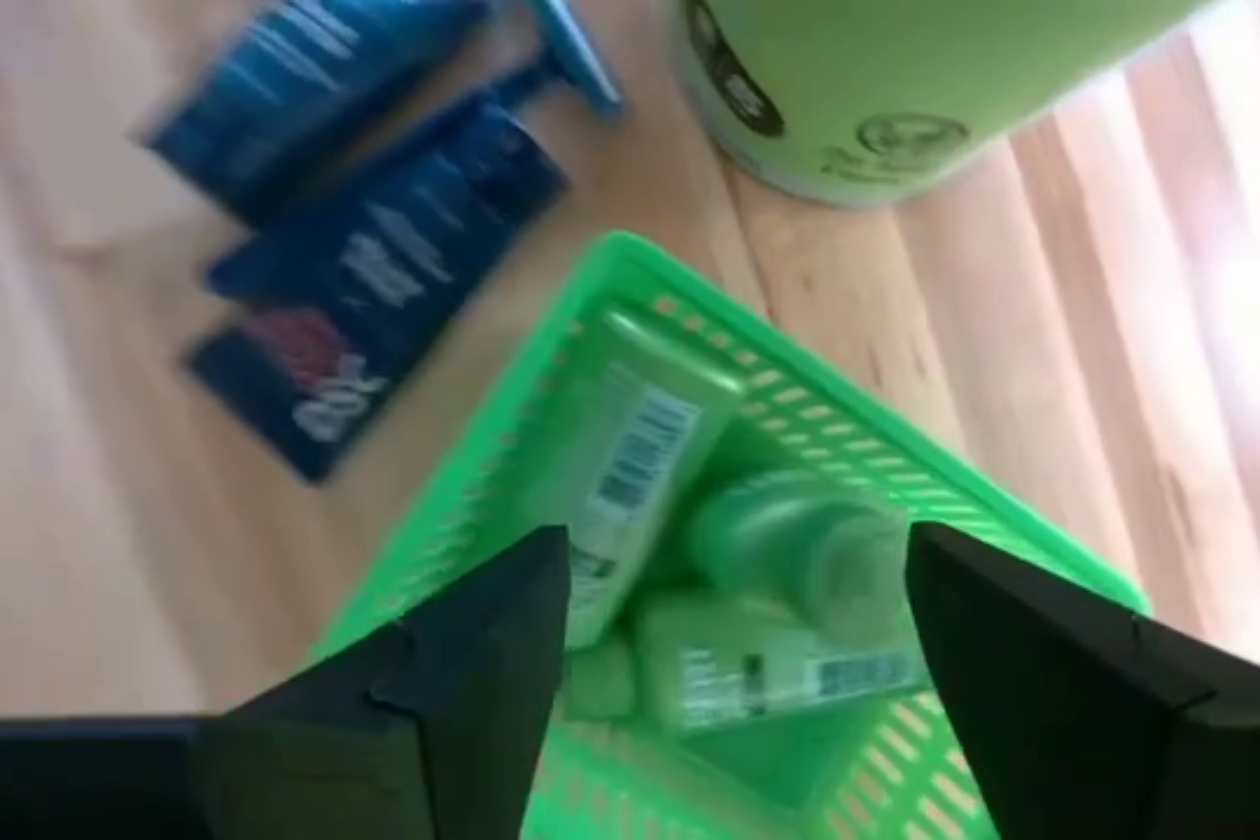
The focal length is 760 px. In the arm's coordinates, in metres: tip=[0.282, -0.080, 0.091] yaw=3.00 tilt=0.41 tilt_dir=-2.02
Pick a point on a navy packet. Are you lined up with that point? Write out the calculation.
Navy packet: at (381, 255)
Going straight down, the gripper lands at: (713, 521)
Error right in the image ≈ -0.073 m
Error up in the image ≈ 0.058 m
Image right, in the arm's axes = (cos(yaw), sin(yaw)) = (cos(3.00), sin(3.00)) = (-0.990, 0.141)
Image up, in the arm's axes = (-sin(yaw), cos(yaw)) = (-0.141, -0.990)
Move = error right · image right + error up · image up = -0.073 · (-0.990, 0.141) + 0.058 · (-0.141, -0.990) = (0.064, -0.068) m
New position = tip + move = (0.282, -0.080) + (0.064, -0.068) = (0.346, -0.148) m
Length of the move = √(0.064² + (-0.068)²) = 0.093 m
Lined up (within 0.02 m)? 0.093 ≥ 0.02, so no
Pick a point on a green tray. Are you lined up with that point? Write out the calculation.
Green tray: at (855, 773)
Going straight down, the gripper lands at: (713, 521)
Error right in the image ≈ 0.048 m
Error up in the image ≈ -0.074 m
Image right, in the arm's axes = (cos(yaw), sin(yaw)) = (cos(3.00), sin(3.00)) = (-0.990, 0.141)
Image up, in the arm's axes = (-sin(yaw), cos(yaw)) = (-0.141, -0.990)
Move = error right · image right + error up · image up = 0.048 · (-0.990, 0.141) + (-0.074) · (-0.141, -0.990) = (-0.037, 0.080) m
New position = tip + move = (0.282, -0.080) + (-0.037, 0.080) = (0.245, 0.000) m
Length of the move = √((-0.037)² + 0.080²) = 0.088 m
Lined up (within 0.02 m)? 0.088 ≥ 0.02, so no
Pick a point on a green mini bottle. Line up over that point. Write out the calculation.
Green mini bottle: at (642, 411)
Going straight down, the gripper lands at: (713, 521)
Error right in the image ≈ -0.012 m
Error up in the image ≈ 0.021 m
Image right, in the arm's axes = (cos(yaw), sin(yaw)) = (cos(3.00), sin(3.00)) = (-0.990, 0.141)
Image up, in the arm's axes = (-sin(yaw), cos(yaw)) = (-0.141, -0.990)
Move = error right · image right + error up · image up = -0.012 · (-0.990, 0.141) + 0.021 · (-0.141, -0.990) = (0.009, -0.022) m
New position = tip + move = (0.282, -0.080) + (0.009, -0.022) = (0.291, -0.102) m
Length of the move = √(0.009² + (-0.022)²) = 0.024 m
Lined up to begin with (within 0.02 m)? 0.024 ≥ 0.02, so no
